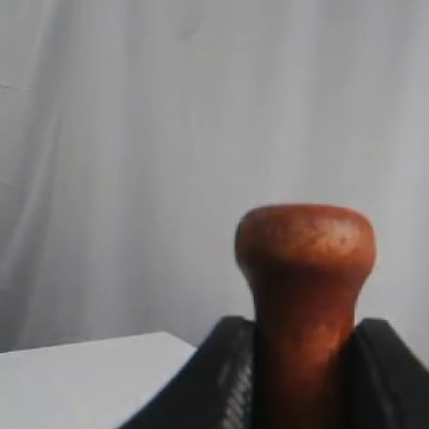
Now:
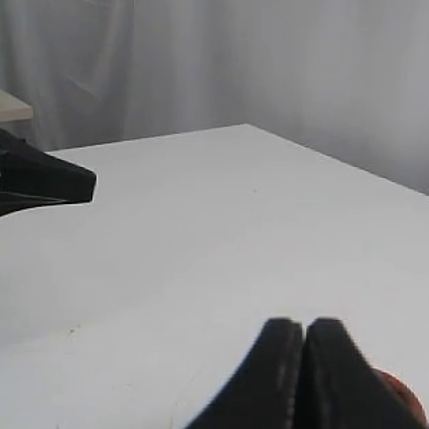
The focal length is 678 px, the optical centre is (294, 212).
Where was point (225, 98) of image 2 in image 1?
[145, 301]
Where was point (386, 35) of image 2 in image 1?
hidden
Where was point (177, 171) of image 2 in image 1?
[61, 405]
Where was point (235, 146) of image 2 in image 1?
[147, 367]
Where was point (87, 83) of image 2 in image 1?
out of view
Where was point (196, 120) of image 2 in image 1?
[109, 324]
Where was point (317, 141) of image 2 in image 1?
hidden
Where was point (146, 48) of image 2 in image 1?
[61, 238]
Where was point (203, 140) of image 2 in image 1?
[108, 356]
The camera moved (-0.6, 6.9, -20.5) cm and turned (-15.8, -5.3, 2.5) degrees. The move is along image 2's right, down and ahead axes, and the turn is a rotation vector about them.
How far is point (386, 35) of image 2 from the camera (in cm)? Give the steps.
Match in image 1: hidden, so can't triangulate
Depth by eye ≈ 107.3 cm
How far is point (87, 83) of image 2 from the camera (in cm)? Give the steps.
Match in image 1: out of view, so can't triangulate
Depth by eye ≈ 200.4 cm
